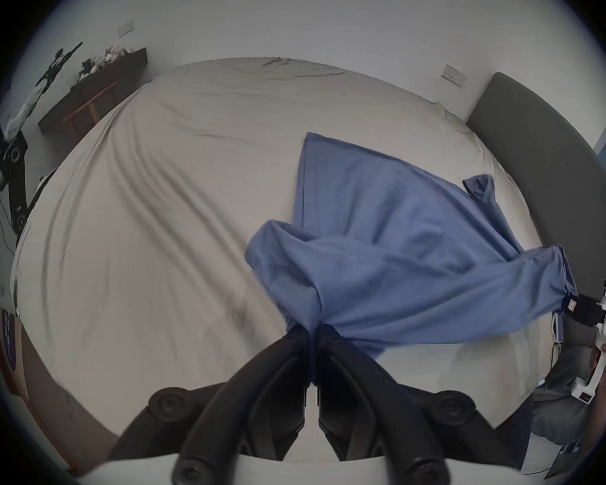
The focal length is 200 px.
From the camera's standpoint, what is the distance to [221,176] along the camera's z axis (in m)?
0.30

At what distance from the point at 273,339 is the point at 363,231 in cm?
18.0

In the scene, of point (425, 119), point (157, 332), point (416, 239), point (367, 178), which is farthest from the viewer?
point (425, 119)

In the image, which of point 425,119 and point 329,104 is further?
point 425,119

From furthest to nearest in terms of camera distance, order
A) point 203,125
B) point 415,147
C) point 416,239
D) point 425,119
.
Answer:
point 425,119 > point 415,147 > point 203,125 > point 416,239

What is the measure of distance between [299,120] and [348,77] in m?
0.64

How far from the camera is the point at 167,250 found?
0.22 m

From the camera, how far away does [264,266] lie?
0.728 ft

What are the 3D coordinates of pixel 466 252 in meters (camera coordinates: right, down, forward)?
(0.292, 0.017, 0.269)

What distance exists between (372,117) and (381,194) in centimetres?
36.4

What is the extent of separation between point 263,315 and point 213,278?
0.07m

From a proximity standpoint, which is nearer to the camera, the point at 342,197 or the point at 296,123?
the point at 342,197

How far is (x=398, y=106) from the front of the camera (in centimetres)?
60.6

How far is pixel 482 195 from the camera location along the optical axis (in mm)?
371

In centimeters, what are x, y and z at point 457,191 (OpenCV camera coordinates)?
(37.8, -12.8, 37.2)

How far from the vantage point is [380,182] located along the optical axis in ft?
1.03

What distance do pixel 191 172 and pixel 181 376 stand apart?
30.9 cm

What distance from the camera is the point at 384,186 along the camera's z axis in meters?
0.31

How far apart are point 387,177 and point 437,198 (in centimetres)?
12.2

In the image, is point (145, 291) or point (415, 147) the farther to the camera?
point (415, 147)

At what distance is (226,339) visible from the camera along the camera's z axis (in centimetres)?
18.7

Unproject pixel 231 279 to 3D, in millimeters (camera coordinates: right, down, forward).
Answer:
(-84, 44, 220)

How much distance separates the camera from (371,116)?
49.2cm
